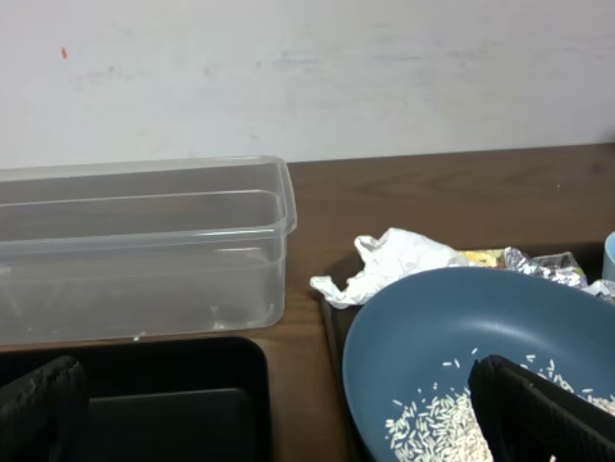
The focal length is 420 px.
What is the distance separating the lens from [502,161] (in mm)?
627

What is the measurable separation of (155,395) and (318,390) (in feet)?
0.362

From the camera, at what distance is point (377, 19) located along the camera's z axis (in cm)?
54.3

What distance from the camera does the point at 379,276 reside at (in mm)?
361

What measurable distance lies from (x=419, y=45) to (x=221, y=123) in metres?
0.289

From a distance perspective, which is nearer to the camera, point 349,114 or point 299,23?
point 299,23

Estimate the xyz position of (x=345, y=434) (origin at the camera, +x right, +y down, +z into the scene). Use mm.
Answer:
(23, 125, 257)

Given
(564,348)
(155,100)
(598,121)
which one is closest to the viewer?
(564,348)

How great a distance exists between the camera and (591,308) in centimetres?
29.0

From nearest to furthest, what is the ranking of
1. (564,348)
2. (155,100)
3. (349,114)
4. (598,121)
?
(564,348) < (155,100) < (349,114) < (598,121)

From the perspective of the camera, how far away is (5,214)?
15.08 inches

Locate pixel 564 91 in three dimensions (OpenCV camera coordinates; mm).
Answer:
(372, -202, 628)

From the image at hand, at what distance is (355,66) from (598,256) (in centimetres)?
36.1

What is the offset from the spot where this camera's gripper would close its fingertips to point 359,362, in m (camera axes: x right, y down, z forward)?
(0.039, 0.047, 0.163)

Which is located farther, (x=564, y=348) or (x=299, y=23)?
(x=299, y=23)

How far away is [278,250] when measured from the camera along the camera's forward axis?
292 millimetres

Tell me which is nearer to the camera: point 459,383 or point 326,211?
point 459,383

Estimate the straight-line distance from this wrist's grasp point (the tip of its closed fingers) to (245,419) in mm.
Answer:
189

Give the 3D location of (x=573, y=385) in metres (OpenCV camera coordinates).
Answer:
(0.173, 0.101, 0.282)

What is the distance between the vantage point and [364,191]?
0.541 m

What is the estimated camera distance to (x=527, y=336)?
30.9 cm

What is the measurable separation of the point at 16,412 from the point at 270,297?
0.249 metres

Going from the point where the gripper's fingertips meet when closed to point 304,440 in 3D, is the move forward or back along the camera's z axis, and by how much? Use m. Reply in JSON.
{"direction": "forward", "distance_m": 0.158}

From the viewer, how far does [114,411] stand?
10.31 inches

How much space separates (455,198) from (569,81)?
278mm

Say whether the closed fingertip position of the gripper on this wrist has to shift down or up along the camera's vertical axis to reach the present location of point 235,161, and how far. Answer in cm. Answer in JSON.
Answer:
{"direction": "up", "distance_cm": 9.9}

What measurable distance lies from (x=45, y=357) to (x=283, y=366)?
0.520 feet
